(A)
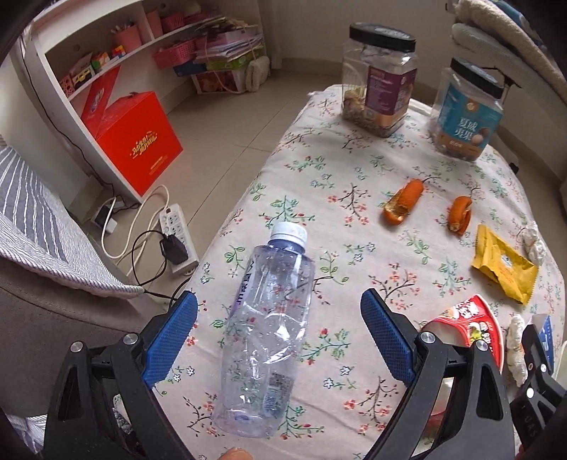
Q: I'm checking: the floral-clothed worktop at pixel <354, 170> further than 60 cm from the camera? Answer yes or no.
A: No
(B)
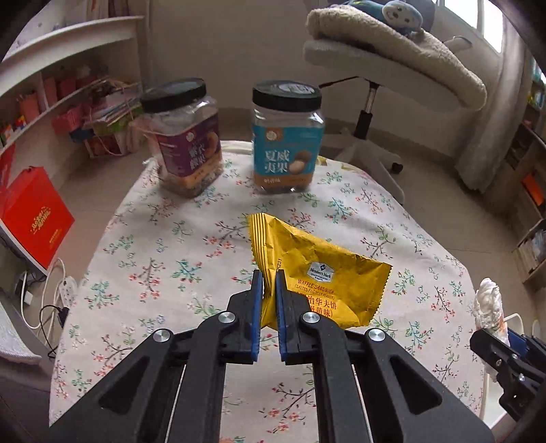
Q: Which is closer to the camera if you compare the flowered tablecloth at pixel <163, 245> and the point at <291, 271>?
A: point at <291, 271>
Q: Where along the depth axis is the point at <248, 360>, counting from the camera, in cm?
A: 6.4
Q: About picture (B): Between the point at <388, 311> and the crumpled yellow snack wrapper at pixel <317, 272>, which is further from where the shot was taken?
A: point at <388, 311>
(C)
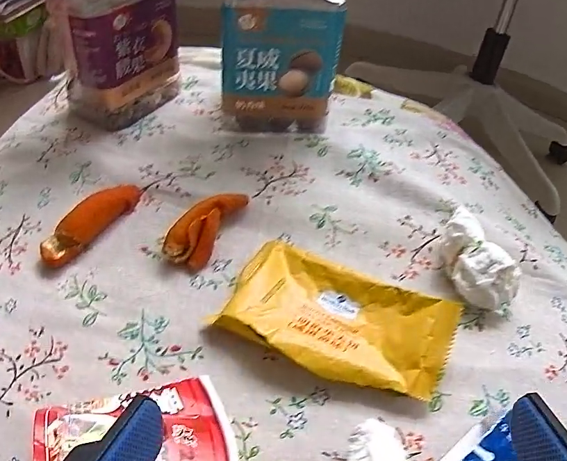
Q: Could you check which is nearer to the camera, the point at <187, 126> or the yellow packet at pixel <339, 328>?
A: yellow packet at pixel <339, 328>
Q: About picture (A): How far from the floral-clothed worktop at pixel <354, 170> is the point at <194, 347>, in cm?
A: 27.6
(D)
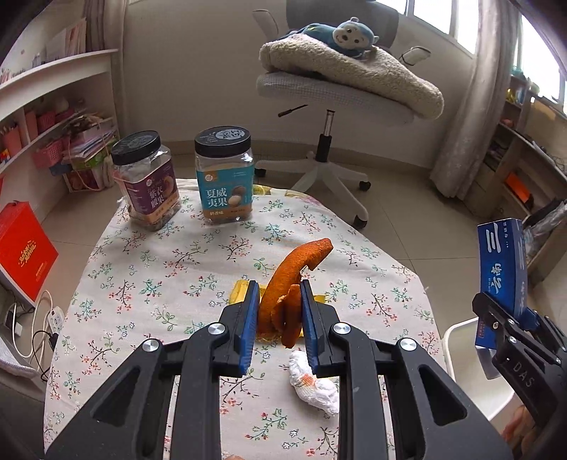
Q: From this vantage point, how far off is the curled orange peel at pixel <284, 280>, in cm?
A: 10.9
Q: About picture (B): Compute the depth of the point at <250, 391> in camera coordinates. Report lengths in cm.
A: 15.5
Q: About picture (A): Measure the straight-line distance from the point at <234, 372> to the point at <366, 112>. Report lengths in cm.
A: 35.7
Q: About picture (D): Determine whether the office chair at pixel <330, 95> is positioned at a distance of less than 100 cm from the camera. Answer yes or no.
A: Yes
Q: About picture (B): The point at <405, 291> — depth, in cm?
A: 22.8
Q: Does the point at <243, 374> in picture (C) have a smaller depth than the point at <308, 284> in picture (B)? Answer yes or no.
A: No
